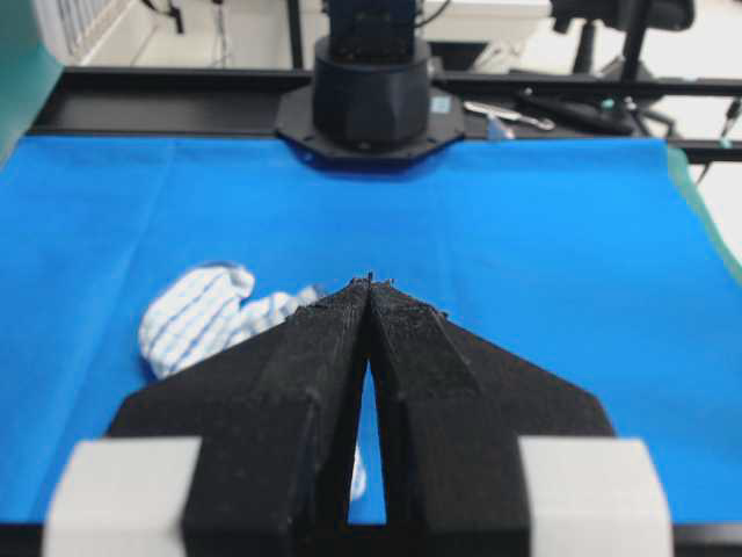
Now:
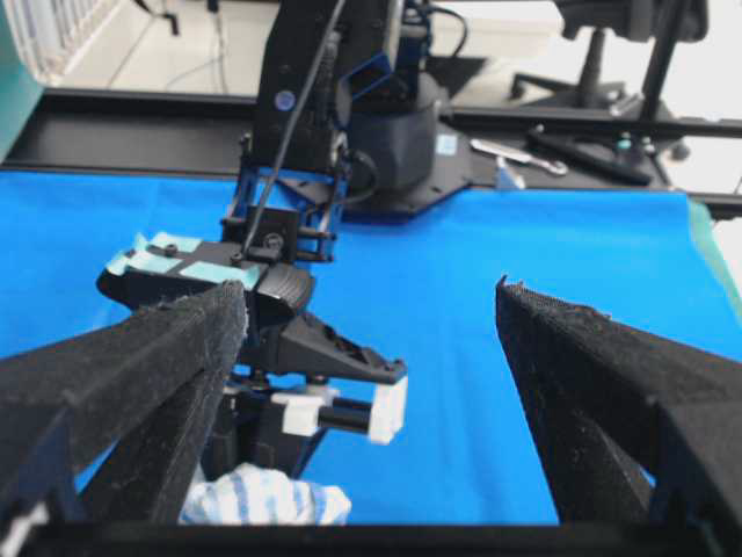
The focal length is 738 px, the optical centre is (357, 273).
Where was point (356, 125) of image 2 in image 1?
[356, 80]
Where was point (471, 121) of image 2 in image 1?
[463, 86]
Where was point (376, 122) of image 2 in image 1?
[375, 76]
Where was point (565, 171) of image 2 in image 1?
[552, 126]
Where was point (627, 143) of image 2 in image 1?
[610, 102]
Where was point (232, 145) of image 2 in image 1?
[241, 110]
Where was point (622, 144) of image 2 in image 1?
[605, 103]
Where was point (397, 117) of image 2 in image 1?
[394, 72]
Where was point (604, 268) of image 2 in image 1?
[588, 204]
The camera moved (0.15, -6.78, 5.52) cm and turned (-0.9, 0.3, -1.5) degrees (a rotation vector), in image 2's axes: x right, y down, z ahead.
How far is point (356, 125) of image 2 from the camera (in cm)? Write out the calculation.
In image 1: (356, 80)
Lens distortion: small
With the camera's turn undone = (356, 80) rotated by (0.9, -0.3, 1.5) degrees = (357, 68)
Disparity in y = 68 - 125 = -57 px
Pixels from centre = 68 - 273 = -205 px
Depth = (focal length × move down - pixels from centre × move ahead) / disparity = (738 × (-6.78) - (-205) × 5.52) / (-57) = (-5003.64 - (-1131.6)) / (-57) = -3872.04 / (-57) = 67.9 cm
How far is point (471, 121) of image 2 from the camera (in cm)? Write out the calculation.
In image 1: (463, 86)
Lens distortion: small
With the camera's turn undone = (463, 86) rotated by (0.9, -0.3, 1.5) degrees = (465, 77)
Disparity in y = 77 - 121 = -44 px
Pixels from centre = 77 - 273 = -196 px
Depth = (focal length × move down - pixels from centre × move ahead) / disparity = (738 × (-6.78) - (-196) × 5.52) / (-44) = (-5003.64 - (-1081.92)) / (-44) = -3921.72 / (-44) = 89.1 cm
